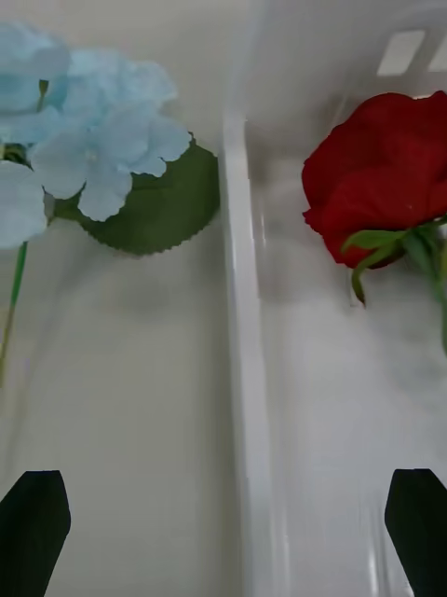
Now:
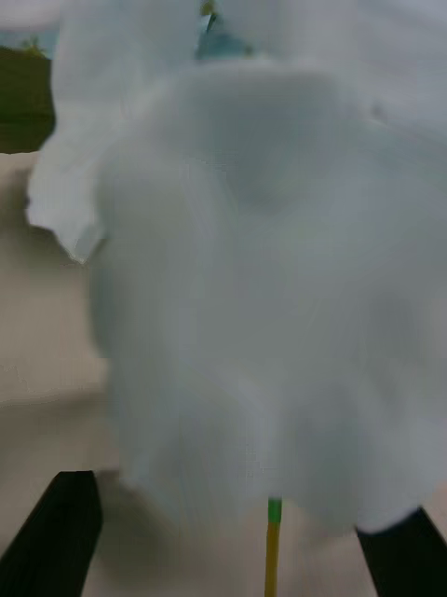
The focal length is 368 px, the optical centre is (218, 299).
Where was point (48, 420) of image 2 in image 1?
out of view
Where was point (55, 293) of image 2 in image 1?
out of view
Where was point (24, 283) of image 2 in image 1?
out of view
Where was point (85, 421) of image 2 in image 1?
out of view
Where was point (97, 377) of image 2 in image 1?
out of view
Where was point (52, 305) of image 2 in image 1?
out of view
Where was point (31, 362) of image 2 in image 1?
out of view
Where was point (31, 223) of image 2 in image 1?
out of view
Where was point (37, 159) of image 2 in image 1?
out of view
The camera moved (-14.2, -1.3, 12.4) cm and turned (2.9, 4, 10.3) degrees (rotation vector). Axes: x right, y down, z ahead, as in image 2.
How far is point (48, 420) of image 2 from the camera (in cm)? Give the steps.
Match in image 1: out of view, so can't triangulate
Depth by eye ≈ 10.7 cm
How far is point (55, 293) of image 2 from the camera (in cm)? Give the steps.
Match in image 1: out of view, so can't triangulate
Depth by eye ≈ 11.4 cm
